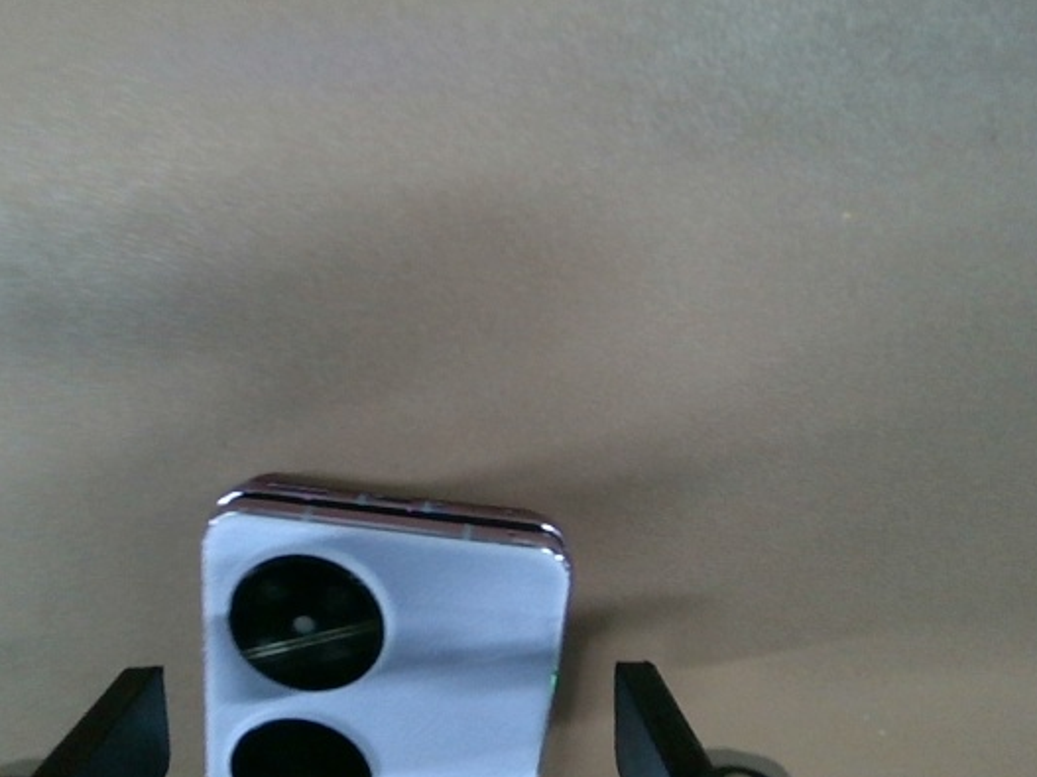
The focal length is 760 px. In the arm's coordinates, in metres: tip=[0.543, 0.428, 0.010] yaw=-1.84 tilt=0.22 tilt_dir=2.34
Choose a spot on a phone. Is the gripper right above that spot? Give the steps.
Phone: pixel (386, 628)
Spot straight below the gripper: (391, 677)
Gap right in the image: about 0.000 m
Gap up in the image: about 0.016 m
Image right, in the arm's axes = (cos(yaw), sin(yaw)) = (cos(-1.84), sin(-1.84)) = (-0.266, -0.964)
Image up, in the arm's axes = (-sin(yaw), cos(yaw)) = (0.964, -0.266)
Move = gap right * image right + gap up * image up = 0.000 * (-0.266, -0.964) + 0.016 * (0.964, -0.266) = (0.015, -0.004) m
Goal = tip + move = (0.543, 0.428) + (0.015, -0.004) = (0.558, 0.424) m
Length of the move = sqrt(0.015^2 + (-0.004)^2) = 0.016 m
Lined up (within 0.02 m)? 0.016 < 0.02, so yes
